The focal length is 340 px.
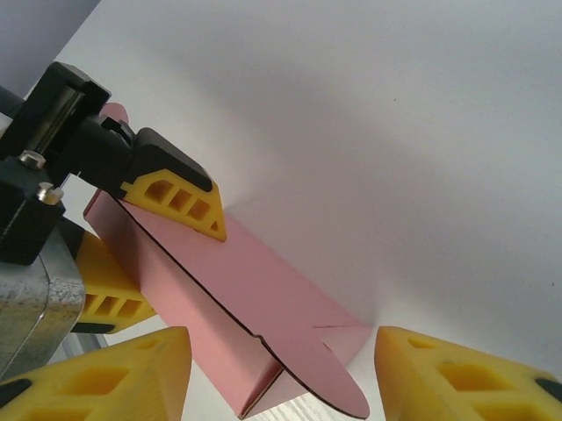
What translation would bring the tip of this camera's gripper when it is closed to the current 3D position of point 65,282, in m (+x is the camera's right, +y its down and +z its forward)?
(-0.076, -0.010, 0.024)

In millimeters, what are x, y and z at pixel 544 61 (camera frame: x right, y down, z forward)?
(166, -94, 215)

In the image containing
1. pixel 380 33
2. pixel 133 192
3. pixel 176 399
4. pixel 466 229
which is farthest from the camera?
pixel 380 33

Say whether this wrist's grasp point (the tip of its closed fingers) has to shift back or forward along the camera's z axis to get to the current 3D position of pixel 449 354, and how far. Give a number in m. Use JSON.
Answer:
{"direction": "back", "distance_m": 0.020}

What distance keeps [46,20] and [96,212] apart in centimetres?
56.9

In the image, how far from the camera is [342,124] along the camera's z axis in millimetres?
265

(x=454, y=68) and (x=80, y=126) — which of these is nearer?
(x=80, y=126)

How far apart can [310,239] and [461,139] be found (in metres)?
0.120

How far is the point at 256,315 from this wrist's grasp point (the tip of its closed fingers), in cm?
3.5

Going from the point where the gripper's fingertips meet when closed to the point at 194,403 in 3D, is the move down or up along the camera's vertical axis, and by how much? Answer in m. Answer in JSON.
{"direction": "down", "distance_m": 0.103}

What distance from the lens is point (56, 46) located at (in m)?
0.586

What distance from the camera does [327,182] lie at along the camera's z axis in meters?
0.255

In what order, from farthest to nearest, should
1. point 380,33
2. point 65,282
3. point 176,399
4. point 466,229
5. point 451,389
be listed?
point 380,33
point 466,229
point 65,282
point 176,399
point 451,389

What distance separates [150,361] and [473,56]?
269 millimetres

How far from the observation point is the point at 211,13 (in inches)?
15.21

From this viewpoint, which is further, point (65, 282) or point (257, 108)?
point (257, 108)

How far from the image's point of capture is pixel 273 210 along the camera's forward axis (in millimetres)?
267

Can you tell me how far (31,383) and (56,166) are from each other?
8.7 cm

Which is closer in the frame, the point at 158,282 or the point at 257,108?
the point at 158,282

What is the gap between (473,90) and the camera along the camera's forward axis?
229 mm

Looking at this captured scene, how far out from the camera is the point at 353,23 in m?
0.292

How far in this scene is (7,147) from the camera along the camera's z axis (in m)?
0.120

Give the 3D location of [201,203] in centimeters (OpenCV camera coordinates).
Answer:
(-4.1, -0.3, 17.3)

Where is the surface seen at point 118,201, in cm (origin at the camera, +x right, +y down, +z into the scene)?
(-6.9, -0.4, 14.4)

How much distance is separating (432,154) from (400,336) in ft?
0.572

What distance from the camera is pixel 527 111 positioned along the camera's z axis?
21.0 cm

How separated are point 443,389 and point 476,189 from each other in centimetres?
17.9
